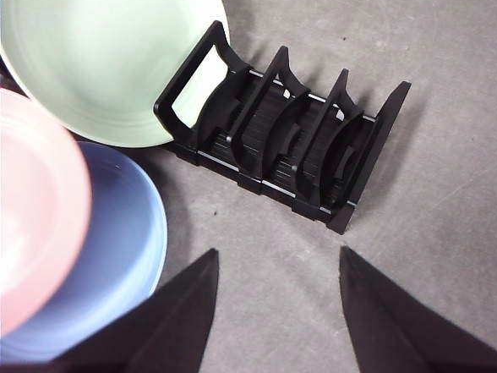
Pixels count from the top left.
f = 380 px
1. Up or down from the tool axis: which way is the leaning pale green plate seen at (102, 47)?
Shift up.
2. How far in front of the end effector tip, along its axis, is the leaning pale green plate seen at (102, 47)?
24.3cm along the approach axis.
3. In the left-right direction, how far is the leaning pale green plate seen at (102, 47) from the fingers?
I'd say 15.1cm left.
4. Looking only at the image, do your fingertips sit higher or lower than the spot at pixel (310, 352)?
In the image, the fingertips appear higher than the spot at pixel (310, 352).
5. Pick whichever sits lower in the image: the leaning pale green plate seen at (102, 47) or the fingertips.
In the image, the fingertips appear lower than the leaning pale green plate seen at (102, 47).
